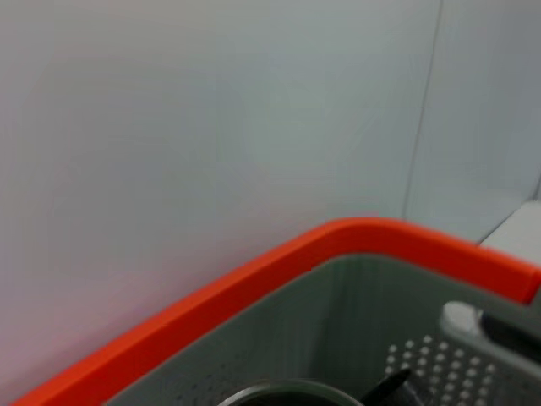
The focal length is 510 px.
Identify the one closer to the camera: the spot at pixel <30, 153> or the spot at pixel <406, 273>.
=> It looks like the spot at pixel <30, 153> is nearer.
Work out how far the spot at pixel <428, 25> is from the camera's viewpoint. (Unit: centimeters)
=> 37.8cm or so.
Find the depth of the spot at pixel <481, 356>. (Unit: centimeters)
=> The spot at pixel <481, 356> sits about 31.6cm away.
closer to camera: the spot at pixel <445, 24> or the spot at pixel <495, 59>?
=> Pretty sure it's the spot at pixel <445, 24>.
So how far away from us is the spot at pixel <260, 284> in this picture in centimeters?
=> Somewhere near 28.3cm.
